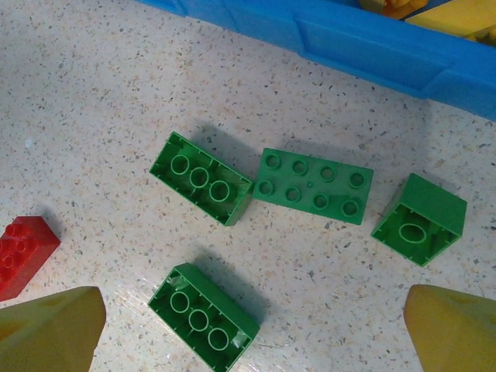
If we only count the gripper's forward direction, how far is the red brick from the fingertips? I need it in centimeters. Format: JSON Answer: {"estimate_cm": 10.9}
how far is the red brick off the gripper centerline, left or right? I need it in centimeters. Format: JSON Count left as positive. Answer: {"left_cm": 17.0}
